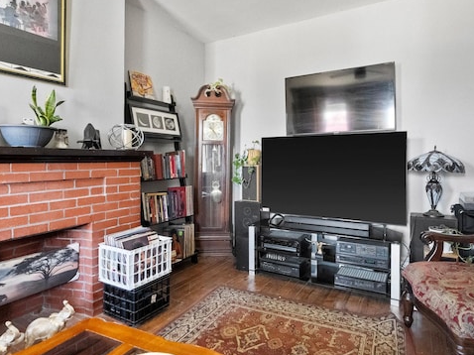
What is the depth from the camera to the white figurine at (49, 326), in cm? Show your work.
Edges: (24, 341), (74, 308)
Real span across the line of sight ~ 27.3 cm
Span in pixels = sqrt((74 - 24)**2 + (341 - 308)**2) = 60 px
Focal length ~ 290 px
Depth = focal length * real span / span in pixels = 290 * 27.3 / 60 = 131.9 cm
